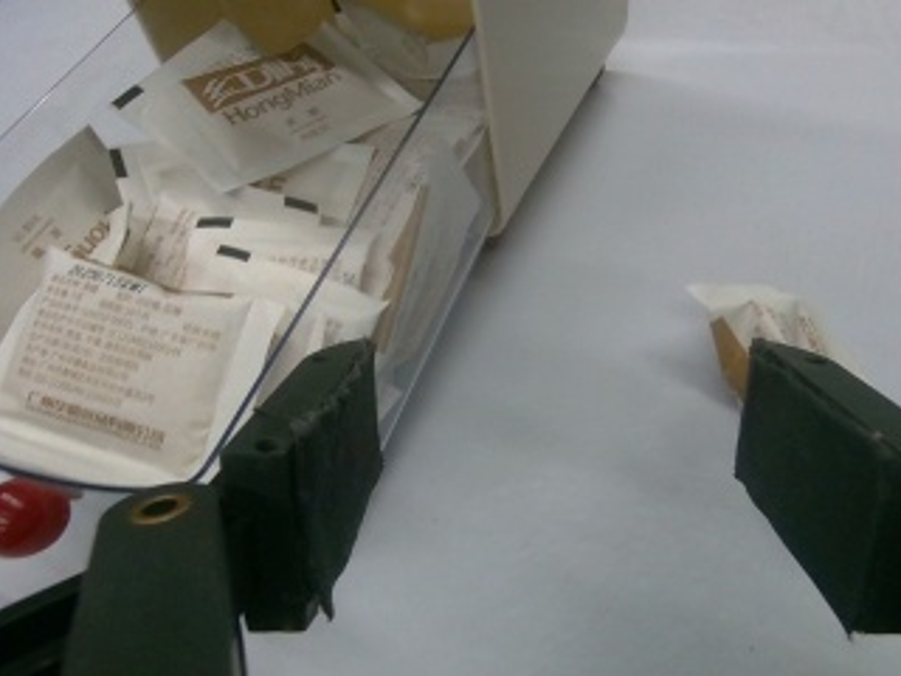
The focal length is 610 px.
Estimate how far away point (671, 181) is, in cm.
23.8
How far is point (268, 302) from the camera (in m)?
0.135
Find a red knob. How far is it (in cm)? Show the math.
Location: (21, 516)
Endpoints: (19, 480), (19, 556)
Size in pixels = 556 - 480 = 76 px
True size ~ 1.6 cm
Distance = focal length * true size / size in pixels = 610 * 1.6 / 76 = 12.8 cm
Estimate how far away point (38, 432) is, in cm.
13.6
